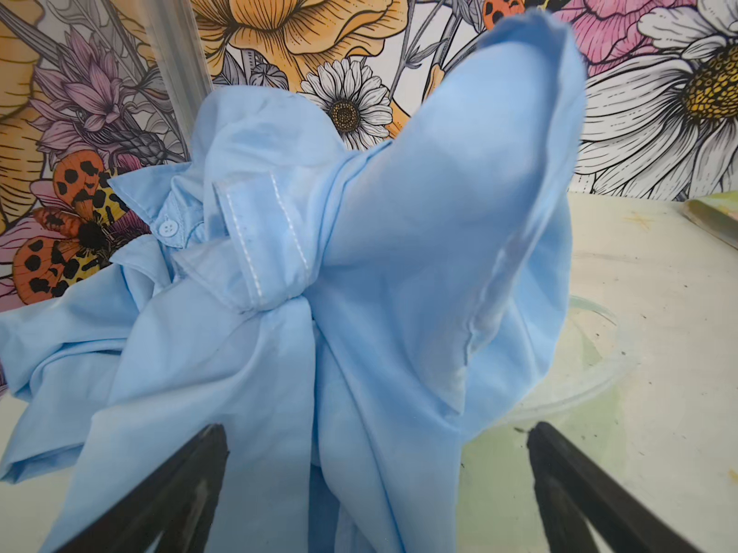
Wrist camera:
Give me the range from the camera to the spot at pixel (586, 42). Report lengths in meters.
0.32m

How far off is the spot at pixel (216, 107) from the spot at pixel (282, 241), in meters?
0.14m

Which sits in front relative to the camera, the spot at pixel (282, 241) or the spot at pixel (216, 107)?
the spot at pixel (282, 241)

What's the camera depth reading for the spot at pixel (714, 507), in meters?
0.17m

Which of these is closer to the viewer: the spot at pixel (336, 185) or the spot at pixel (107, 377)?
the spot at pixel (336, 185)

please estimate depth for the spot at pixel (656, 380)
Report lengths in meters.
0.22m

